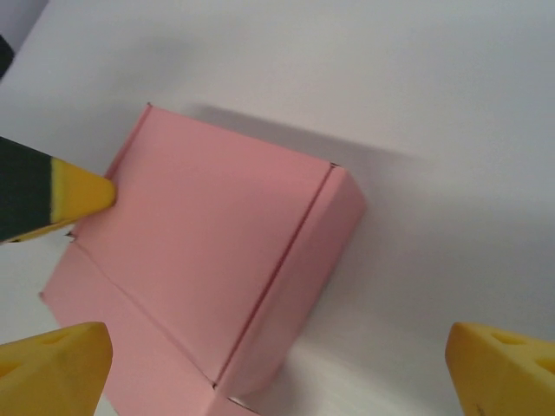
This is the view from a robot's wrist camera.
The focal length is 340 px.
Estimate the camera's range to the paper box located at (217, 234). (in metres) A rough figure will do. Reply in plain English.
That's 0.15 metres.
Is point (512, 254) or is point (100, 166) the farther one from the camera? Reply in plain English.
Point (100, 166) is deeper.
Does the gap between the lens and point (453, 185) exceed 0.07 metres?
yep
